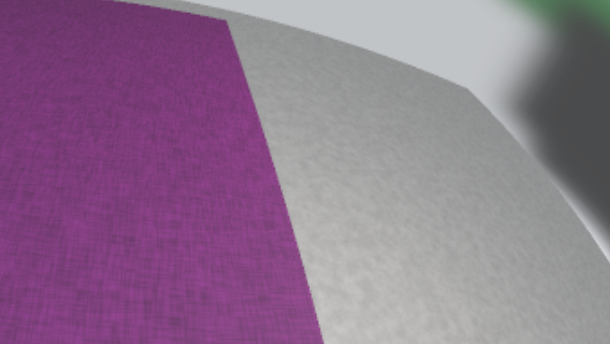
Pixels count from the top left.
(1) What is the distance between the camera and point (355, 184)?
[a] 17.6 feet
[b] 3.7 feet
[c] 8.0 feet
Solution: c
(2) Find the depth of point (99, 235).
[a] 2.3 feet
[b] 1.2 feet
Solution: b
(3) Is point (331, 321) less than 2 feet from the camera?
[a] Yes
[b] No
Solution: b
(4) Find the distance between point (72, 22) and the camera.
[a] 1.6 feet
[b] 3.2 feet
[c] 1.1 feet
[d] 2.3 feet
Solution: d
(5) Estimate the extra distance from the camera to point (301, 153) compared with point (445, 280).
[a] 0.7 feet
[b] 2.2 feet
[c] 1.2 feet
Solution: c
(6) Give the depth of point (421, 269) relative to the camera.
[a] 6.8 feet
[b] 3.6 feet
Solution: a
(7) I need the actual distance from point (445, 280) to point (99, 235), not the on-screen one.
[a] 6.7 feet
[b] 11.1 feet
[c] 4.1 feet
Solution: a
